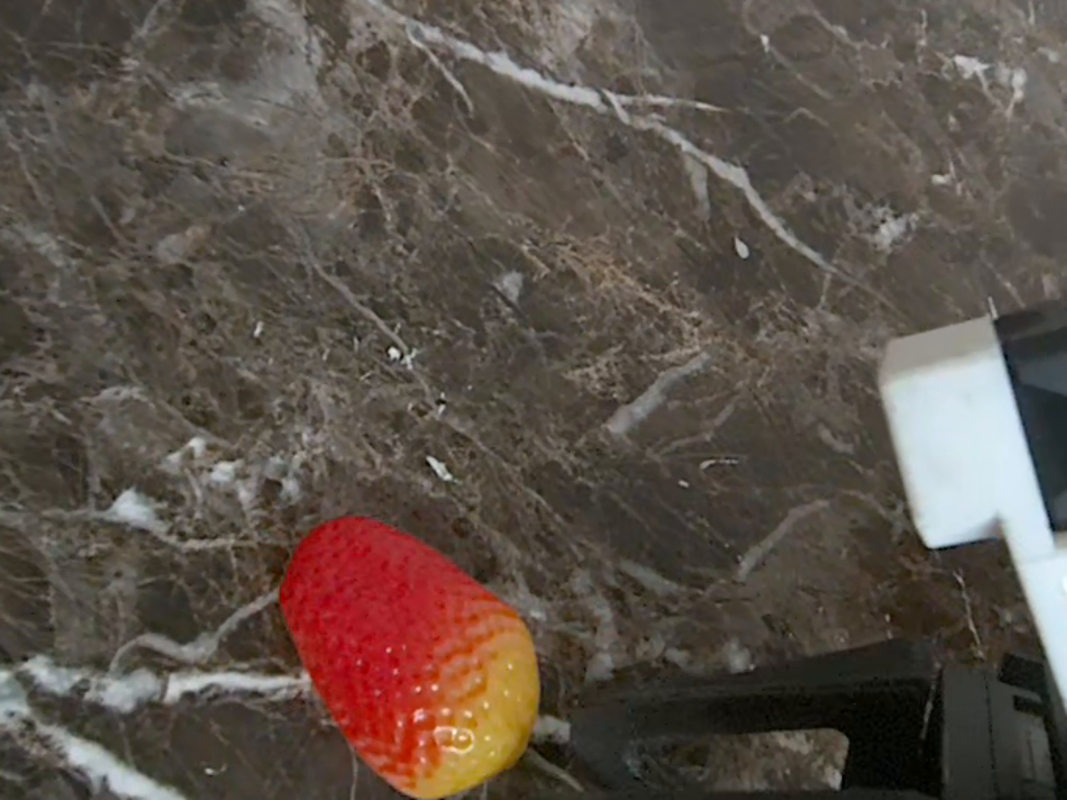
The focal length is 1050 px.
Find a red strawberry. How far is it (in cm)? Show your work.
Position in the image: (413, 642)
Endpoints: (293, 556), (517, 755)
Span in the image = sqrt((517 - 293)**2 + (755 - 556)**2) = 300 px
True span ~ 6.0 cm
Distance = focal length * true span / span in the image = 1050 * 6.0 / 300 = 21.0 cm
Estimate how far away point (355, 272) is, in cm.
25.5
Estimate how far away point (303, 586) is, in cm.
21.9
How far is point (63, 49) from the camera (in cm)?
23.3
